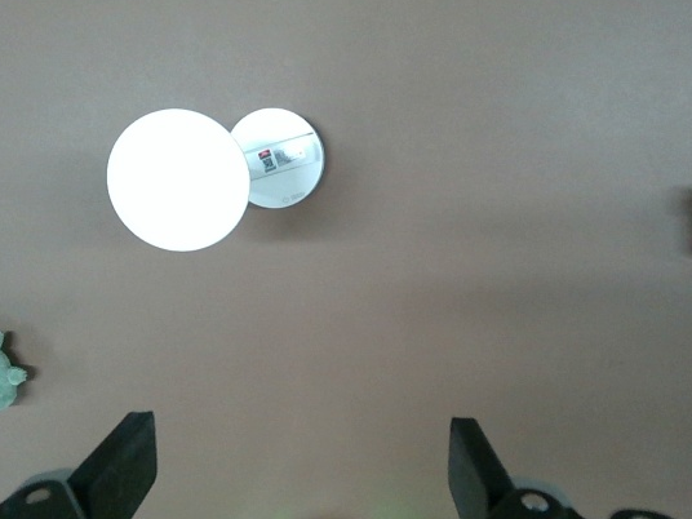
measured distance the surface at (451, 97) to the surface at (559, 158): 154 mm
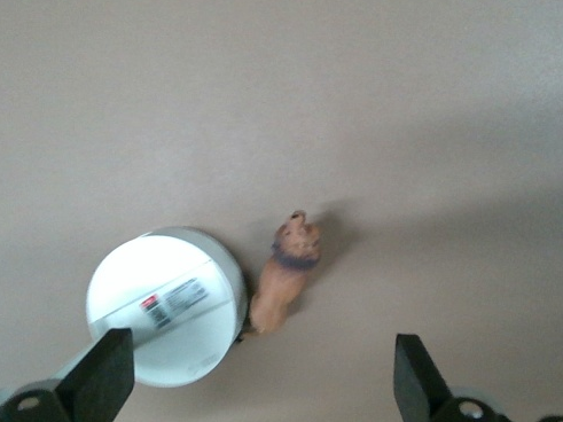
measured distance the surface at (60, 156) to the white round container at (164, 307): 154 mm
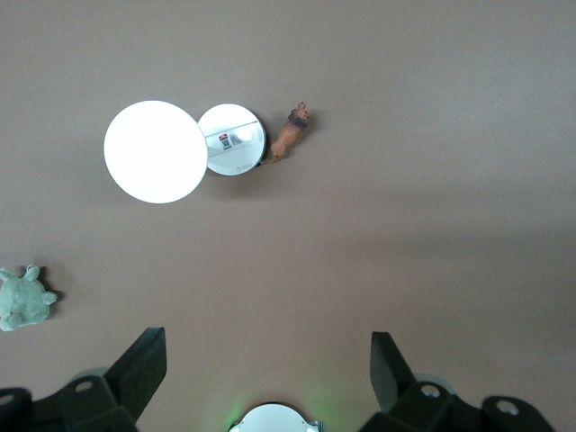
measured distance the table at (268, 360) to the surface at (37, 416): 637 mm
